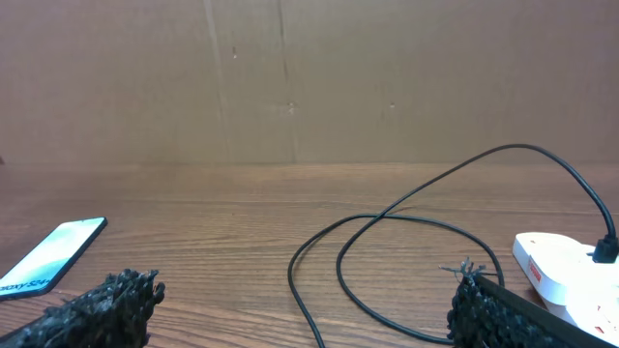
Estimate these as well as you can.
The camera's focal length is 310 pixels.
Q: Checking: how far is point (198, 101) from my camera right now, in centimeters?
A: 65.5 centimeters
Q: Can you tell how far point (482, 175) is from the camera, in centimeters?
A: 53.9 centimeters
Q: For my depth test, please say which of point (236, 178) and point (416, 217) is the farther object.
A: point (236, 178)
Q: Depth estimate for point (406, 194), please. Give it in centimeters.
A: 50.5 centimeters
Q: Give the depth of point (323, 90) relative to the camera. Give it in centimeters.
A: 59.4 centimeters
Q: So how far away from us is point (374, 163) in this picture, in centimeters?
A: 62.2 centimeters
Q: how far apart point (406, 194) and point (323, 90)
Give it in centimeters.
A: 24.7 centimeters
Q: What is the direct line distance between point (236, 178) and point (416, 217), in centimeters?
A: 34.8 centimeters
